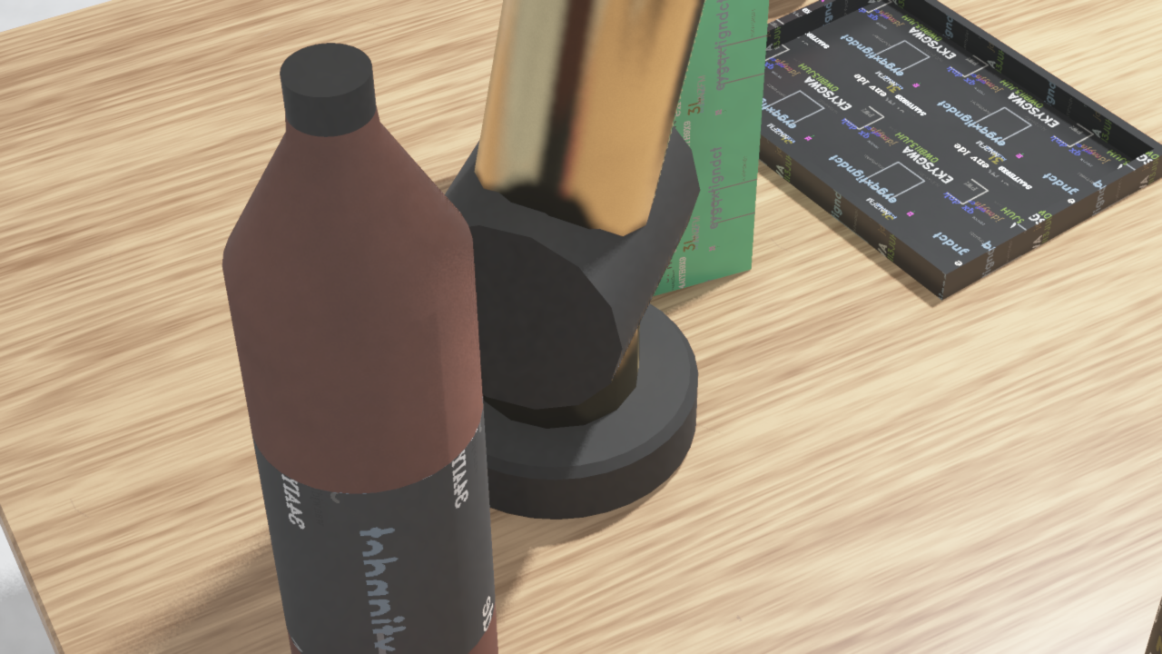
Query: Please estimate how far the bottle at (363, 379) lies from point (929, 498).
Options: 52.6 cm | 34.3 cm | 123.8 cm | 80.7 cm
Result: 34.3 cm
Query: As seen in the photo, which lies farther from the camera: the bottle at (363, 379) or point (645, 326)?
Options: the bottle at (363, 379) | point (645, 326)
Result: point (645, 326)
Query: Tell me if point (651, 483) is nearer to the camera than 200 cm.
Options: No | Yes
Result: Yes
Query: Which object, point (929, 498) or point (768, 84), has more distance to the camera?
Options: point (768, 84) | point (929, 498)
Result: point (768, 84)
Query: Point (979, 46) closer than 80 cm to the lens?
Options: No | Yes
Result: No
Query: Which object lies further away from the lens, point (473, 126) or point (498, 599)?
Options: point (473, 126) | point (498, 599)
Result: point (473, 126)
